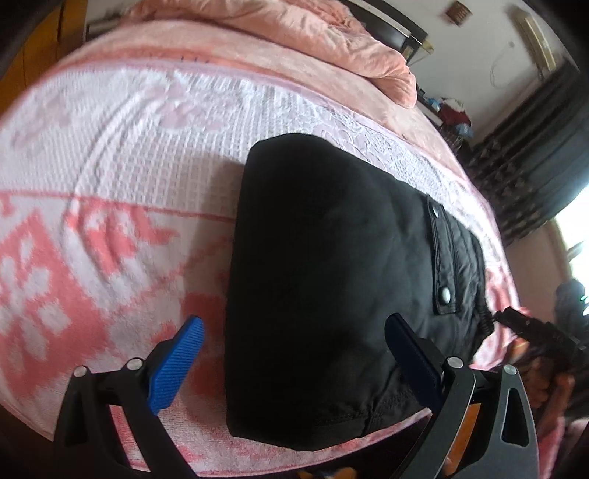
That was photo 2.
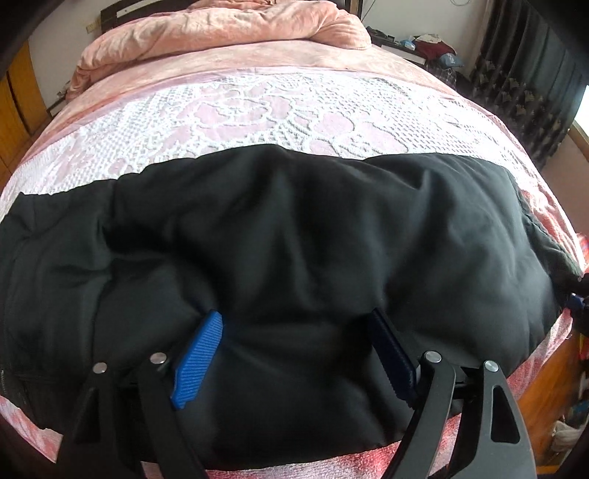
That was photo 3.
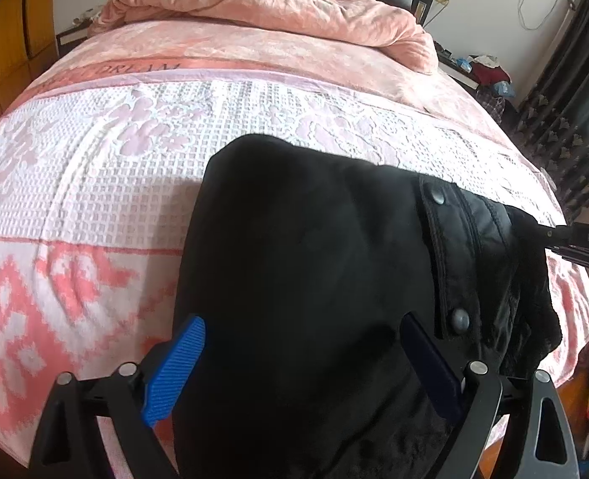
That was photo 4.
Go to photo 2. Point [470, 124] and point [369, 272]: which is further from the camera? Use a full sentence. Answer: As for point [470, 124] and point [369, 272], the farther away is point [470, 124].
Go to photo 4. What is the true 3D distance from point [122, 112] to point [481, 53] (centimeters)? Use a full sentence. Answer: Going straight from point [122, 112] to point [481, 53] covers 250.7 cm.
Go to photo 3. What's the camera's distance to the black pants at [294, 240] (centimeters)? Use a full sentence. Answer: The black pants at [294, 240] lies at roughly 11.5 cm from the camera.
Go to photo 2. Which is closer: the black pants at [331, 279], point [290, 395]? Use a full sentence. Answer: Looking at the black pants at [331, 279] and point [290, 395], the camera sits closer to point [290, 395].
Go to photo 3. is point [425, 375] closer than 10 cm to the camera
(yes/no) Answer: yes
